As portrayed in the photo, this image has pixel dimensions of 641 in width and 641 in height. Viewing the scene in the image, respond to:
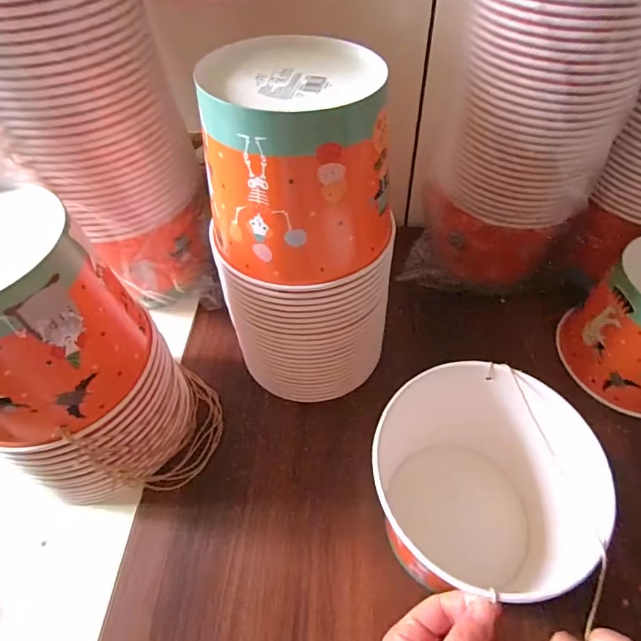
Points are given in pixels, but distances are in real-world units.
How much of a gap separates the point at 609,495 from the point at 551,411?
0.214ft

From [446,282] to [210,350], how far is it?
12.09 inches

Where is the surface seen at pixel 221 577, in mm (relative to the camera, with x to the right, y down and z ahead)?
(-84, 221, 401)

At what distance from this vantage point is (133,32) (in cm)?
37.8

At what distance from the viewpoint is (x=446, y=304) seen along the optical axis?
57.1cm

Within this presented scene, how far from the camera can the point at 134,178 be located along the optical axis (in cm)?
43.0

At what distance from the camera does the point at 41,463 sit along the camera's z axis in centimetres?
36.8

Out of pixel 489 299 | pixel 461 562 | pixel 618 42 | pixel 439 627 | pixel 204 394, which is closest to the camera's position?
pixel 439 627

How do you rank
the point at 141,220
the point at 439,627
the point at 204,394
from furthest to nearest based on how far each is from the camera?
the point at 204,394 → the point at 141,220 → the point at 439,627

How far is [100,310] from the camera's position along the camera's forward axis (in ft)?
1.106

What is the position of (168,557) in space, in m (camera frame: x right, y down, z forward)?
(-0.132, 0.208, 0.413)

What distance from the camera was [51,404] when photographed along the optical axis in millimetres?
331

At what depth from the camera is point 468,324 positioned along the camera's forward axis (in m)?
0.571

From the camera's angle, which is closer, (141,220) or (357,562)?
(357,562)

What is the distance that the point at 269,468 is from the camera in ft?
1.499

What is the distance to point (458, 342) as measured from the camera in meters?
0.575

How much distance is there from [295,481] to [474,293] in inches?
12.45

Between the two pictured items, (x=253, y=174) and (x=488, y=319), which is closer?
(x=253, y=174)

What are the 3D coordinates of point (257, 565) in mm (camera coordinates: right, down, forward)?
(-54, 214, 406)

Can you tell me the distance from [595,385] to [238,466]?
0.394 metres

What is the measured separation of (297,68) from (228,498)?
383 mm

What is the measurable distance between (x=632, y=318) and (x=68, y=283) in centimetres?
48.2

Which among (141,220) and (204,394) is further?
(204,394)
